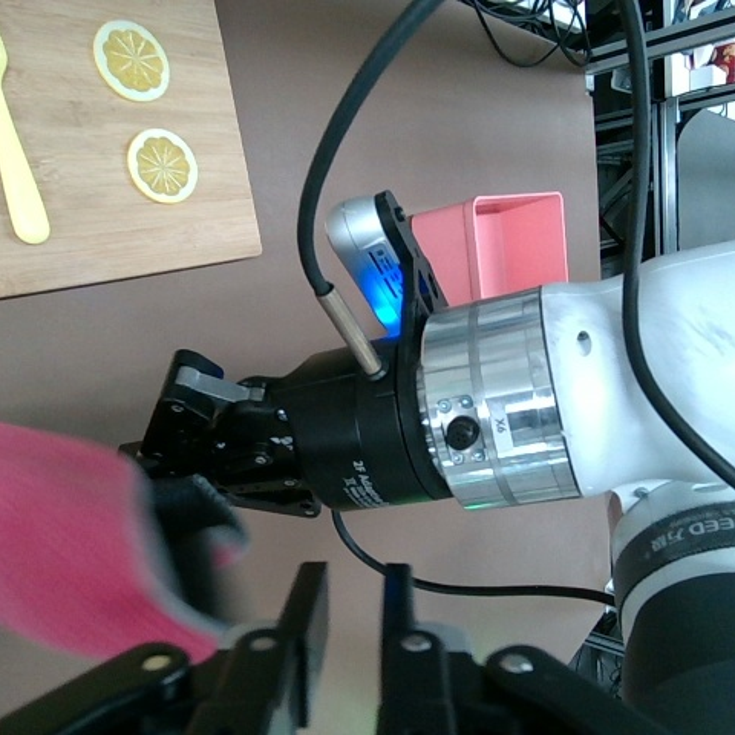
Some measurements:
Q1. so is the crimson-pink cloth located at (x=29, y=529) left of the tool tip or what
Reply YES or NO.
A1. YES

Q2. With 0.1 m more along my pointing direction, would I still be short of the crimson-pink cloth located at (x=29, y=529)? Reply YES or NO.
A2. NO

